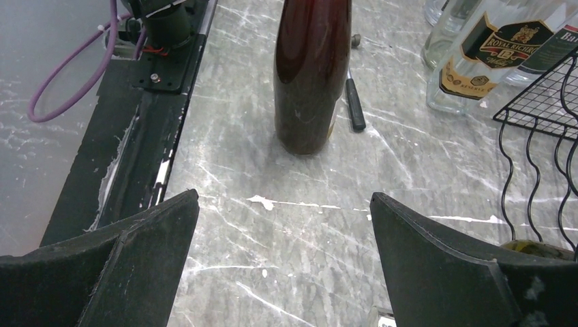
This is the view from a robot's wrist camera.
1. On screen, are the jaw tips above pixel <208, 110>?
no
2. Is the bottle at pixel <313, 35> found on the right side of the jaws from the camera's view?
yes
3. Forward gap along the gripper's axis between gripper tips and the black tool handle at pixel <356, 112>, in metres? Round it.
roughly 0.24 metres
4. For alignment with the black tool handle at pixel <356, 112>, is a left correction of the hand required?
no
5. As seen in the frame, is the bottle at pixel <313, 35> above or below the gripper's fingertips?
above
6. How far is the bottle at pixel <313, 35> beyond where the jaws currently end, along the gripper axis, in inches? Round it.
roughly 6 inches
